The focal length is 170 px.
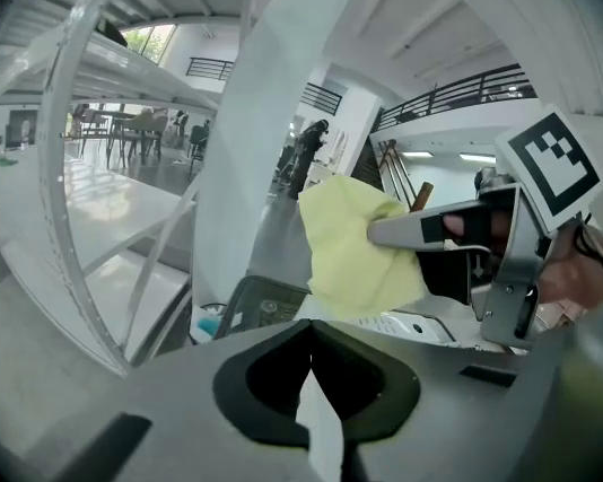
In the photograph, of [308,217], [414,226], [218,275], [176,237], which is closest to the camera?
[414,226]

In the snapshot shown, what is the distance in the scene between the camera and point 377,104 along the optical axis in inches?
77.10

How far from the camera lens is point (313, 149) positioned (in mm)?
2776

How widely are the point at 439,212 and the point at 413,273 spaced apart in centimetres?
7.2

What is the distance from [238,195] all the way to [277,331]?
544mm

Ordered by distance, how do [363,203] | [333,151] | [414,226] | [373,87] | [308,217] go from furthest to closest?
1. [373,87]
2. [333,151]
3. [308,217]
4. [363,203]
5. [414,226]

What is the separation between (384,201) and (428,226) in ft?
0.172

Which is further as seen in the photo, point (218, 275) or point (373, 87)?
point (373, 87)

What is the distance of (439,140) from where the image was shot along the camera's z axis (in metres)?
2.682

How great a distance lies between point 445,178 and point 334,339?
4542 mm

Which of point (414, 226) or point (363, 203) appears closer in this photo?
point (414, 226)

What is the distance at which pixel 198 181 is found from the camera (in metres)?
0.543

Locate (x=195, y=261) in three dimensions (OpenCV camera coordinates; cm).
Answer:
(-43.4, 8.6, 63.8)

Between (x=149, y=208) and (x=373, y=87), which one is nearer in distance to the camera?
(x=149, y=208)

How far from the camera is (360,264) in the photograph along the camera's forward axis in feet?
0.520

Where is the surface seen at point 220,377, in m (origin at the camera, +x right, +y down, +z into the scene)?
(-0.029, 0.050, 0.049)

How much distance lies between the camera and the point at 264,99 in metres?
0.424

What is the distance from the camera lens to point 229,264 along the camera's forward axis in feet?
2.210

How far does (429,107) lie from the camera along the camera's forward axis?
103.43 inches

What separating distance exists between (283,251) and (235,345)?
5.041ft

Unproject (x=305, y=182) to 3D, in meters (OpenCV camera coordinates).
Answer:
(0.067, -1.046, 2.910)

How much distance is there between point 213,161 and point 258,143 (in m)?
0.155

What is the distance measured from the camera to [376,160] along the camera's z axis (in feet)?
14.093
